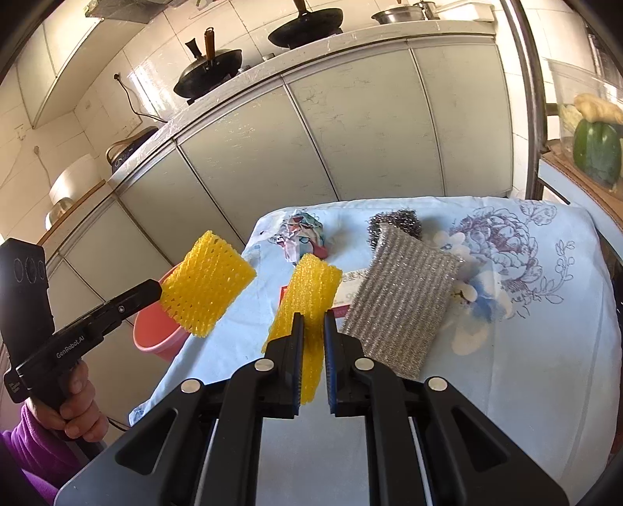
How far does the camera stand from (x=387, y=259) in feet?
0.68

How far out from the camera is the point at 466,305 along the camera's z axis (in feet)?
0.62

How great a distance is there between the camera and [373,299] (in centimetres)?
20.3

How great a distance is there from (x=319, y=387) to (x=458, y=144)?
0.86 metres

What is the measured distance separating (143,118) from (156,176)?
0.73 m

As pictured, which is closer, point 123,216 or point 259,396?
point 259,396

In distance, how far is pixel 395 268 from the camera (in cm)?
20.4

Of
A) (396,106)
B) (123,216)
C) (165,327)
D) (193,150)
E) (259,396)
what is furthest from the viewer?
(123,216)

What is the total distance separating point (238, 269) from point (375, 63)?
696mm

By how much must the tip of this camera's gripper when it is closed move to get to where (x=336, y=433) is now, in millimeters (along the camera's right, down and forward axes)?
(19, 108, 27)

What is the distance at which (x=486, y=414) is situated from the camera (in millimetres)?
114

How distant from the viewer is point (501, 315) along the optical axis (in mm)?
162

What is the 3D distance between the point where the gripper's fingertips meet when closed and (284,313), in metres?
0.02

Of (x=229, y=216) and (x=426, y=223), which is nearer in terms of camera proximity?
(x=426, y=223)

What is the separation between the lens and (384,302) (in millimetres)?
199

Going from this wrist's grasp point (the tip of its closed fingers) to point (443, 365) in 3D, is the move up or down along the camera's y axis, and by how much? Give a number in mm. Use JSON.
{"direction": "down", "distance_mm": 54}

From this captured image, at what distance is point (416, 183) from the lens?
0.77 metres

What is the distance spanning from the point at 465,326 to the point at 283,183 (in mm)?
701

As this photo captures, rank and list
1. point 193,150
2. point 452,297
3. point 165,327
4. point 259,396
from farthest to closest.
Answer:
point 193,150, point 165,327, point 452,297, point 259,396

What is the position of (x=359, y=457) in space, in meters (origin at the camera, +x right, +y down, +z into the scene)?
(0.036, 0.155, 0.134)

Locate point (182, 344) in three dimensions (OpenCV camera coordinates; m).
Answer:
(-0.200, 0.134, 0.310)

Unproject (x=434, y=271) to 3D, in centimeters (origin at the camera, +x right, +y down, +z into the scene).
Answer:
(11.0, 1.3, 19.7)

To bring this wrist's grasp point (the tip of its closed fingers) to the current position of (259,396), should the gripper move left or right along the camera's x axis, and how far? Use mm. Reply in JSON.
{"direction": "left", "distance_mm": 18}

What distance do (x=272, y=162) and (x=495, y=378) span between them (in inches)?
29.70

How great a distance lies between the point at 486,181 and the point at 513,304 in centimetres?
86.6

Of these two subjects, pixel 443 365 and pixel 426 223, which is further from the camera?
pixel 426 223

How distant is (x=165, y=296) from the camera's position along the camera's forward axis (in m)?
0.17
